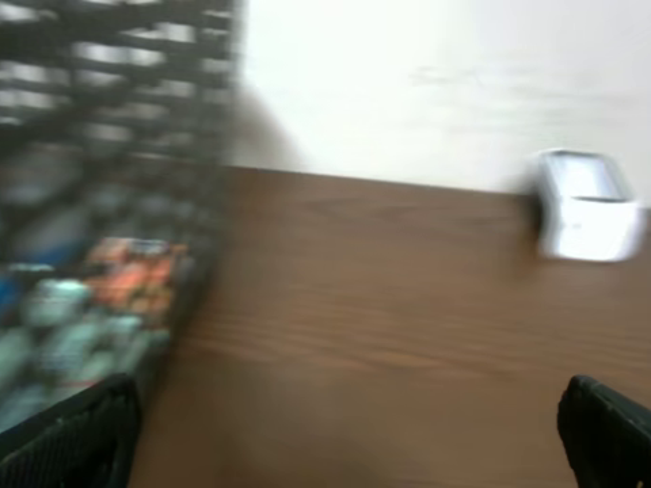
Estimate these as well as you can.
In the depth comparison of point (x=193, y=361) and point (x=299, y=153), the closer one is point (x=193, y=361).
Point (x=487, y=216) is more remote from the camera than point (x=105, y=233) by 36.7 centimetres.
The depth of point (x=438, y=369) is 32.5 centimetres.
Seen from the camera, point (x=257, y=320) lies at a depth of 35.6 centimetres.
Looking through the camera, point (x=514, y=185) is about 60.1 centimetres away.
